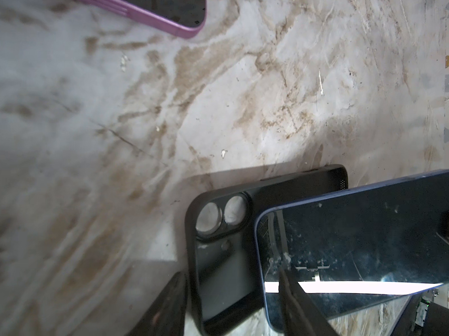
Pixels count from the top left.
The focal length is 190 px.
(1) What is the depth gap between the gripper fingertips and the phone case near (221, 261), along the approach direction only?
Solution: 1.5 cm along the approach axis.
